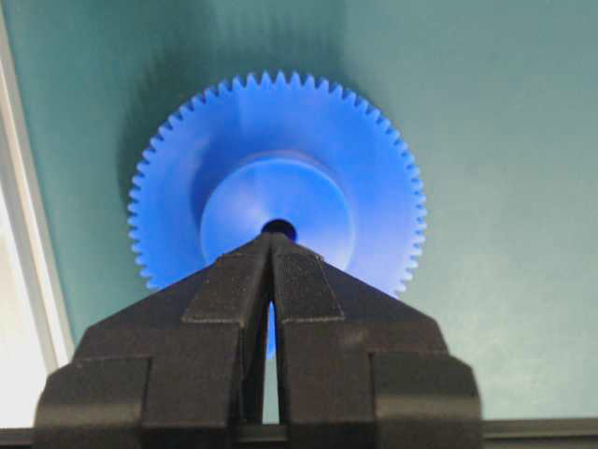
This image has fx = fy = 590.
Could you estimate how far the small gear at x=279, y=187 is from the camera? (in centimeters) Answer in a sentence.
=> The z-distance from the camera to the small gear at x=279, y=187 is 20.7cm.
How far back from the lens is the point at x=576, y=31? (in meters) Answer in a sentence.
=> The estimated depth of the point at x=576, y=31 from the camera is 0.214m.
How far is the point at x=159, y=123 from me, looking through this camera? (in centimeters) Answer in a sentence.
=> The point at x=159, y=123 lies at roughly 22.1cm from the camera.
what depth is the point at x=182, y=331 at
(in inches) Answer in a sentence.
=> The camera is separated from the point at x=182, y=331 by 3.7in.
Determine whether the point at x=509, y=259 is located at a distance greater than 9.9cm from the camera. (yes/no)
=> yes
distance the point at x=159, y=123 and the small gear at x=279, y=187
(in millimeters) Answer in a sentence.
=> The distance separating the point at x=159, y=123 and the small gear at x=279, y=187 is roughly 53mm.
